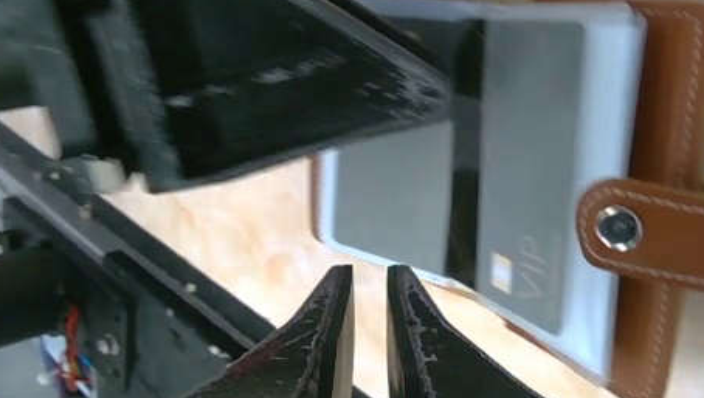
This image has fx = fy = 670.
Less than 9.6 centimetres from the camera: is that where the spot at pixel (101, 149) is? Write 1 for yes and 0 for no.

0

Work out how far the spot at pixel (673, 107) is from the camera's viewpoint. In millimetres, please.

146 millimetres

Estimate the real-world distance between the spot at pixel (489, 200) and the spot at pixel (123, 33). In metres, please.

0.11 metres

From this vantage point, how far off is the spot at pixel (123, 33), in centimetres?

16 centimetres

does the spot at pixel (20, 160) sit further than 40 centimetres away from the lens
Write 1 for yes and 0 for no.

1

